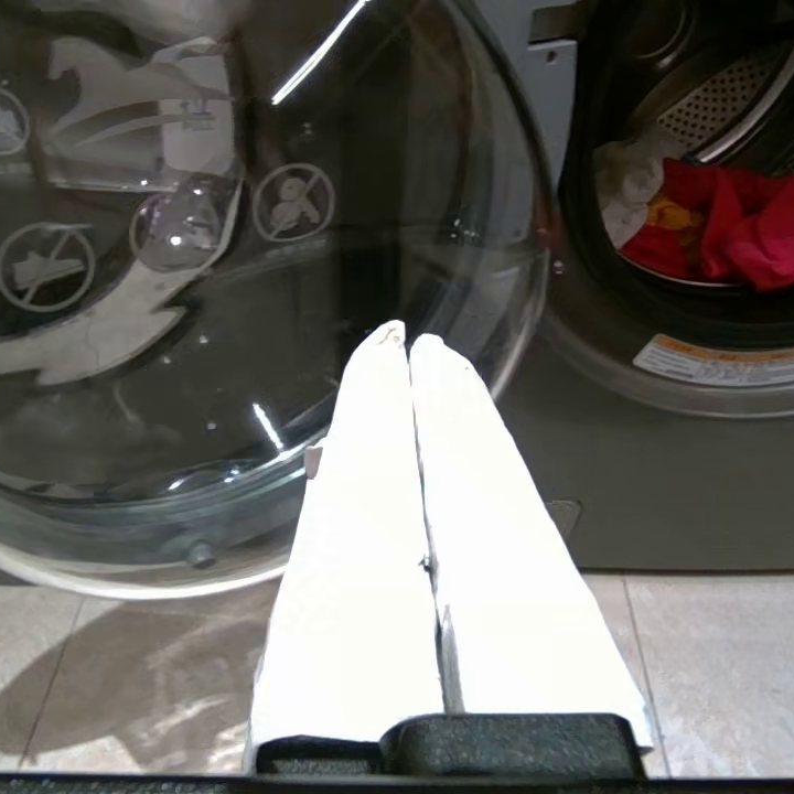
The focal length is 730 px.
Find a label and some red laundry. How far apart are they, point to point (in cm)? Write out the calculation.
Label: pixel (676, 360), depth ≈ 69.0 cm
Red laundry: pixel (779, 227), depth ≈ 69.5 cm
Offset in the image plane ≈ 16.5 cm
Depth offset = 69.5 - 69.0 = 0.5 cm
Total distance = sqrt(offset in the image plane^2 + depth offset^2) = sqrt(16.5^2 + 0.5^2) = 16.5 cm
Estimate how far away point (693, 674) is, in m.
0.804
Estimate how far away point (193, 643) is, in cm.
83.6
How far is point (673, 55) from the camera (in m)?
0.976
